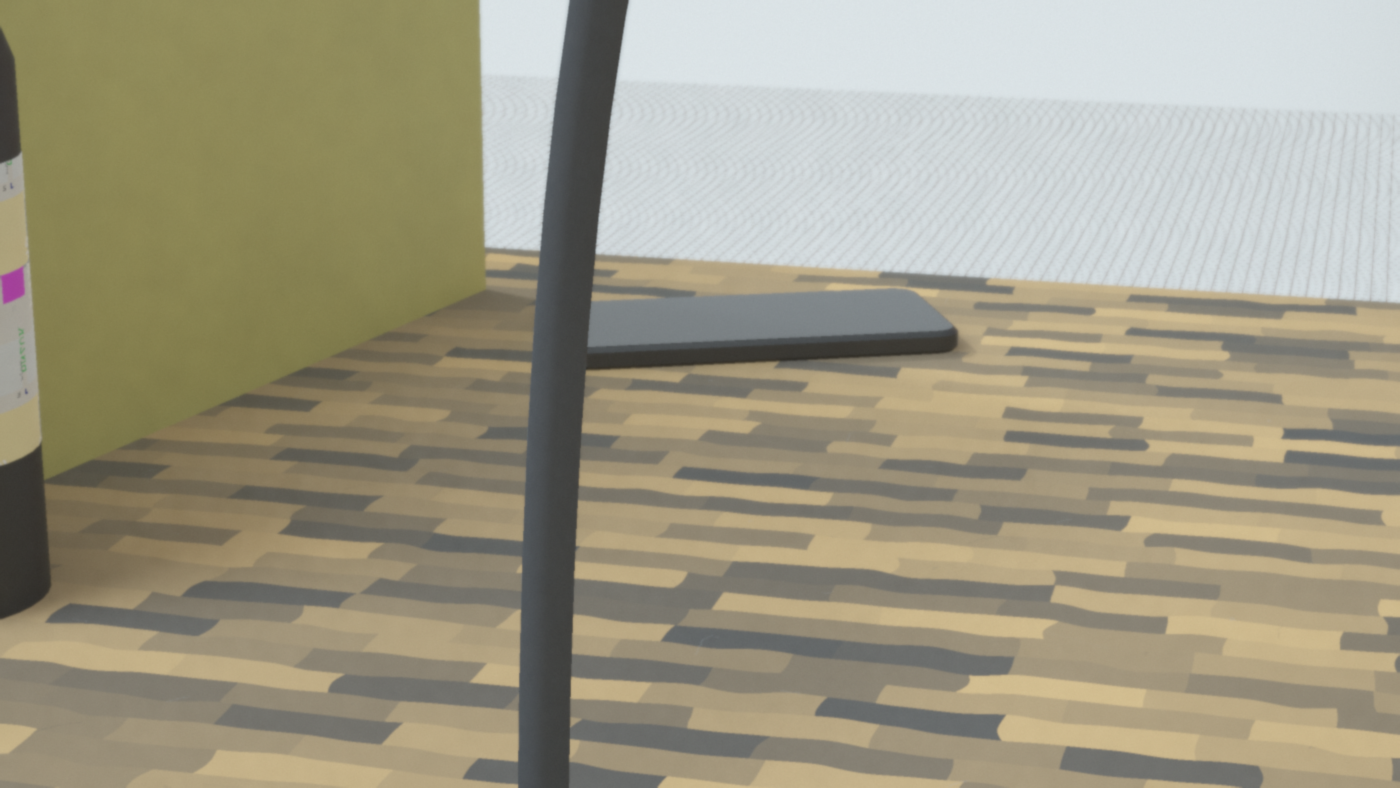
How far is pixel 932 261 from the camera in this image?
12.740ft

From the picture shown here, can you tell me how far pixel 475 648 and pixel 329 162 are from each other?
296 mm

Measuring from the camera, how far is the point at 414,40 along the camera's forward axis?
3.074ft

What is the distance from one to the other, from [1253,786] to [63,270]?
387mm

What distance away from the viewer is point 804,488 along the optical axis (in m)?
0.769

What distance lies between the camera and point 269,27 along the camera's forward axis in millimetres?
854

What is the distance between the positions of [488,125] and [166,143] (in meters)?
4.193

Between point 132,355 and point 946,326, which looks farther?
point 946,326

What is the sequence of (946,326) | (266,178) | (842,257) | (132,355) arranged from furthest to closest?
(842,257)
(946,326)
(266,178)
(132,355)

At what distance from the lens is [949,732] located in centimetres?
59.7

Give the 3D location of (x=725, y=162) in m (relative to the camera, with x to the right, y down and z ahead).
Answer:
(0.045, -0.407, 4.623)

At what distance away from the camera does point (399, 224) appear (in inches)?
37.10

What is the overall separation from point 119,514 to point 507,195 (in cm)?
361.9

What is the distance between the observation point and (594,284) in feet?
3.327

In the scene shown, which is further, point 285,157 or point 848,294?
point 848,294

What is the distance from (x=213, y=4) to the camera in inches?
32.45

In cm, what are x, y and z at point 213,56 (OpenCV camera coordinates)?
(-15.3, -10.6, 82.7)

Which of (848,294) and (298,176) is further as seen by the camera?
(848,294)

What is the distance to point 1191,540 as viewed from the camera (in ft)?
2.379

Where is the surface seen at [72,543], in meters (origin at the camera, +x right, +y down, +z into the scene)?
(-0.172, 0.041, 0.721)

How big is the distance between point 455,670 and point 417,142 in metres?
0.355

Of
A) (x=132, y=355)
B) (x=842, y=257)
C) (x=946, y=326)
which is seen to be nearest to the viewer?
(x=132, y=355)

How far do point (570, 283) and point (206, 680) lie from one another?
10.49 inches
